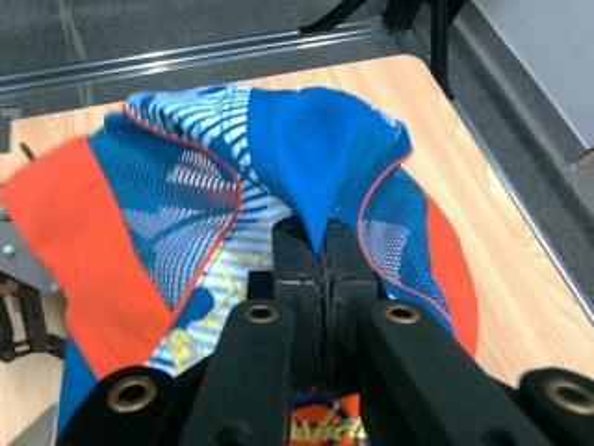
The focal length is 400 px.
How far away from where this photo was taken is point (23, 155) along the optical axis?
39.3cm

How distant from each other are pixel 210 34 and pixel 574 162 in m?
1.28

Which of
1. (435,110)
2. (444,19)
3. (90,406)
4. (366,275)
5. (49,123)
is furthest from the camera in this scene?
(444,19)

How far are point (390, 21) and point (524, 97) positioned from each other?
53.9cm

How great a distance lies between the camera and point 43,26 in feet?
3.99

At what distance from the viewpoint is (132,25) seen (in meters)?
1.29

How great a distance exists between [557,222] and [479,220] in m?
1.00

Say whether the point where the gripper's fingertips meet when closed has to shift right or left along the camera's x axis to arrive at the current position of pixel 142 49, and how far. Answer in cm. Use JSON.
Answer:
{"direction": "left", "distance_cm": 49.9}

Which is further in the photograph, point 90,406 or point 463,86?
point 463,86

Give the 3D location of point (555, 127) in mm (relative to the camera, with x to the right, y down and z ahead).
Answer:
(858, -318, 1383)

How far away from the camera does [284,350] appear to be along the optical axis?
0.06m

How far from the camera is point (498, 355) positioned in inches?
15.77

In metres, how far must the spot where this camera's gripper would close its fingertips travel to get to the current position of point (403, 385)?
0.06

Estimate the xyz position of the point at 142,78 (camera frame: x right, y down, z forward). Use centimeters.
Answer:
(-48.6, -45.0, 123.2)

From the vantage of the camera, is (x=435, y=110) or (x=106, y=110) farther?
(x=435, y=110)

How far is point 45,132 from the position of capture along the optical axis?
1.345 feet

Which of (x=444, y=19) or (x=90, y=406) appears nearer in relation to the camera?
(x=90, y=406)

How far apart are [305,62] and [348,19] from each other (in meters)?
0.28

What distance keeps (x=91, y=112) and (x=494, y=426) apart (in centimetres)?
47.7

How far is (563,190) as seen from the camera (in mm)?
1332

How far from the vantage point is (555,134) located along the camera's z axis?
1390mm

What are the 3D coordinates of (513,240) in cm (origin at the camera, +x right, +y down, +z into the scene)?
(24.0, 2.0, 46.3)

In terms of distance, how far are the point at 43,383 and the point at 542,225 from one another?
1.34 m

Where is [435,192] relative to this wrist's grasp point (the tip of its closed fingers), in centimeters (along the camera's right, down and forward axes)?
(15.5, -4.1, 35.8)

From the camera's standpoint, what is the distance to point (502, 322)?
16.38 inches

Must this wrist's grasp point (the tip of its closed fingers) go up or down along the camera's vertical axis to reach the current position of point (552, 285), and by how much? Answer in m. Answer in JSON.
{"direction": "down", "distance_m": 0.061}

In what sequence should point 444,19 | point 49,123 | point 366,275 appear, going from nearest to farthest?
point 366,275 → point 49,123 → point 444,19
